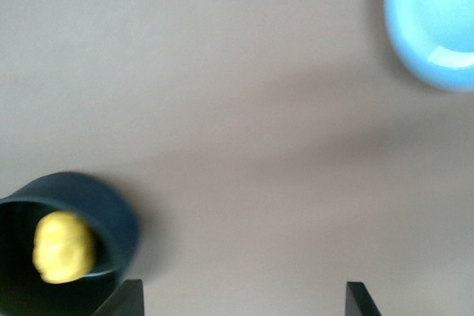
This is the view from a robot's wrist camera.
In the approach direction, what's the distance between the fingertips and the yellow potato?
200 mm
How far do the arm's fingertips sit from the blue plate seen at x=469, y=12?
368 mm
How far left or right should I steer the arm to line up with the yellow potato?
left 209 mm
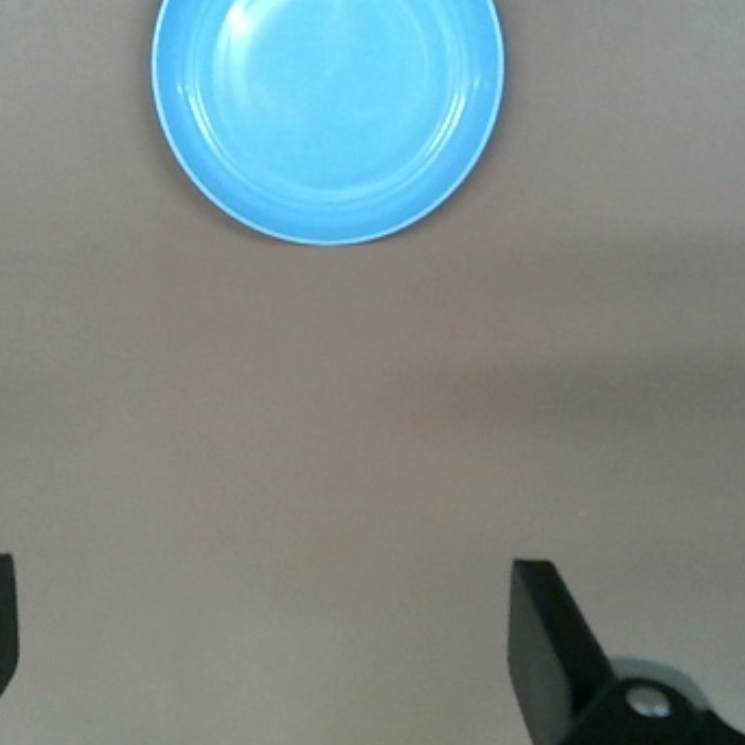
In the approach direction, what's the distance between the fingertips and the blue plate seen at x=329, y=51?
343 mm
How far left or right should I steer the arm to line up with the blue plate seen at x=329, y=51?
right 15 mm
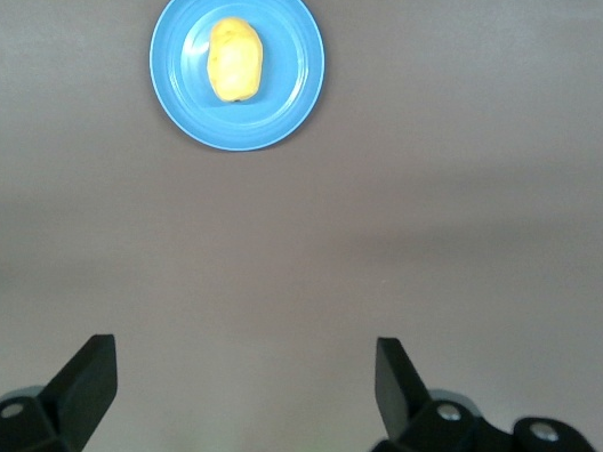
In the approach direction, what's the distance between the fingertips and the yellow potato?
329 mm
How far left or right should I steer the arm to line up with the yellow potato?
left 31 mm
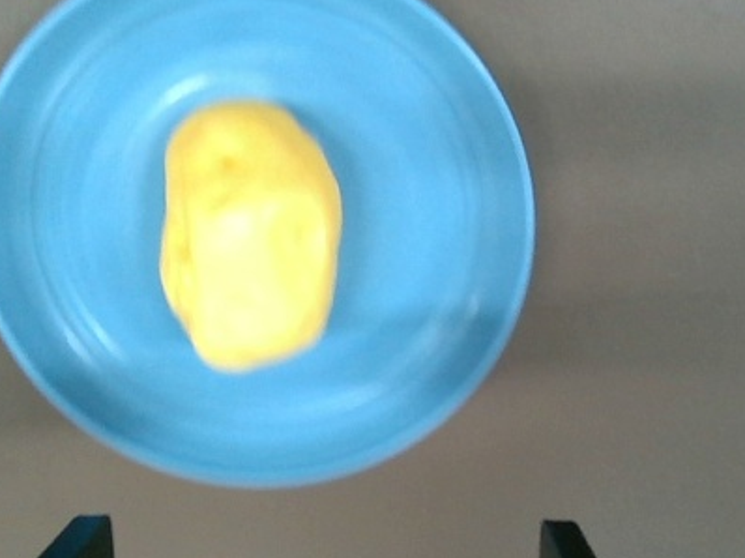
In the approach direction, what's the distance between the fingertips and the yellow potato?
70 mm
How far left or right should I steer the arm to line up with the blue plate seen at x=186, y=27?
left 55 mm
